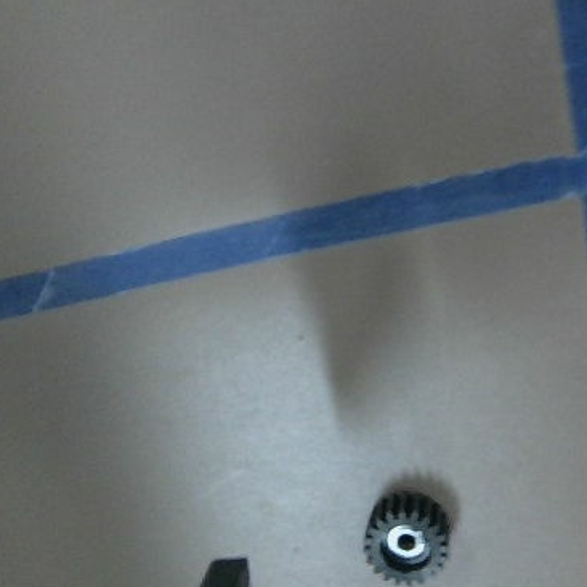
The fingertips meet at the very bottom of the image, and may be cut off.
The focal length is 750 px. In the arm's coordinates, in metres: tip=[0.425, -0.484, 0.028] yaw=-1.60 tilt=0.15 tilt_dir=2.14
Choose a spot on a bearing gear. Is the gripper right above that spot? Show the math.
Bearing gear: pixel (408, 542)
Spot straight below the gripper: (430, 521)
Error right in the image ≈ -0.006 m
Error up in the image ≈ -0.007 m
Image right, in the arm's axes = (cos(yaw), sin(yaw)) = (cos(-1.60), sin(-1.60)) = (-0.029, -1.000)
Image up, in the arm's axes = (-sin(yaw), cos(yaw)) = (1.000, -0.029)
Move = error right × image right + error up × image up = -0.006 × (-0.029, -1.000) + (-0.007) × (1.000, -0.029) = (-0.007, 0.006) m
Goal = tip + move = (0.425, -0.484) + (-0.007, 0.006) = (0.418, -0.478) m
Length of the move = √((-0.007)² + 0.006²) = 0.009 m
Lined up (within 0.02 m)? 0.009 < 0.02, so yes
